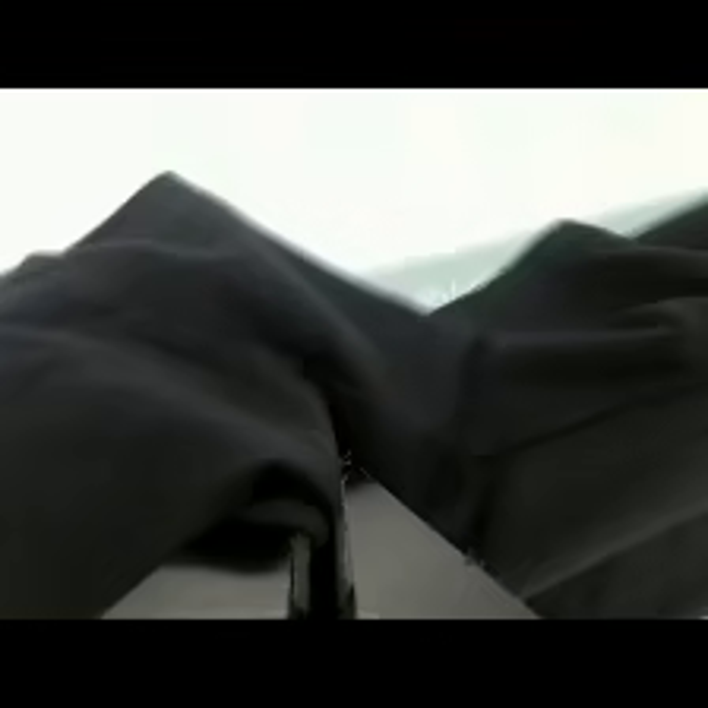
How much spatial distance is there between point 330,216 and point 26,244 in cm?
11.9

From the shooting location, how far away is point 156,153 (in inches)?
11.15

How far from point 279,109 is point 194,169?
0.145ft

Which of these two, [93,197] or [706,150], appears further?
[706,150]

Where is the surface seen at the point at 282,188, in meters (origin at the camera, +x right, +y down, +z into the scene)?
(-0.019, -0.072, 0.306)

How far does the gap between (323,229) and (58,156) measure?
10.6 cm

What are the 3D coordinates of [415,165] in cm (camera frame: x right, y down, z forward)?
(3.8, -8.8, 33.3)

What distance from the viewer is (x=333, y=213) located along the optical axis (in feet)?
1.040

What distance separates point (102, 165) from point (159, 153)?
0.022m

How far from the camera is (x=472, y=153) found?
0.346 m

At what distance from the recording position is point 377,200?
326 mm

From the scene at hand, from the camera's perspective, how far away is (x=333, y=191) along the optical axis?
0.316m

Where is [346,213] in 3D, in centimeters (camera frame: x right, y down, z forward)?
(0.7, -6.4, 32.0)

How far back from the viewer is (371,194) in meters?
0.324

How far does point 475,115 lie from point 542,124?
39mm

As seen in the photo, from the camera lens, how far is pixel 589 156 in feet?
1.237

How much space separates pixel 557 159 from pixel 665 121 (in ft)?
0.254

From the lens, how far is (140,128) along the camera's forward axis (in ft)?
0.919

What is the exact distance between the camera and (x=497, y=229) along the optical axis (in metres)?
0.355
